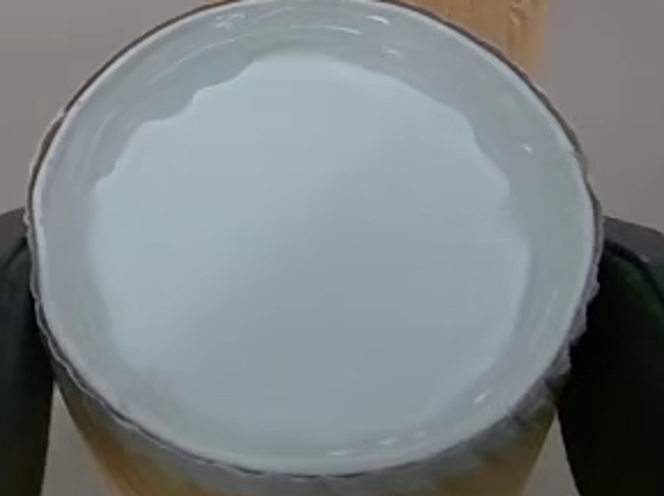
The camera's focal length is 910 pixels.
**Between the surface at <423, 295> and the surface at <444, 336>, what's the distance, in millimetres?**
4 mm

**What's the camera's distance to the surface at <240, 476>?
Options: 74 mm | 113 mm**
74 mm

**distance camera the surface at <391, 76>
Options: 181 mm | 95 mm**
95 mm

